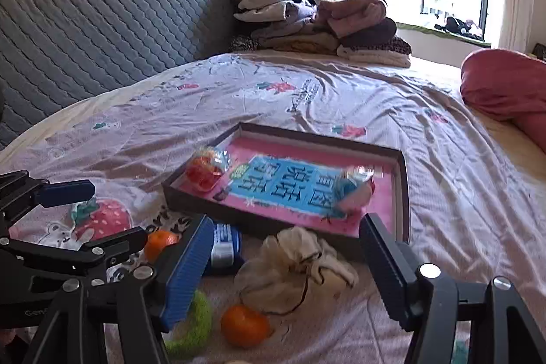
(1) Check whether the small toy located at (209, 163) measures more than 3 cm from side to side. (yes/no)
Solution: Yes
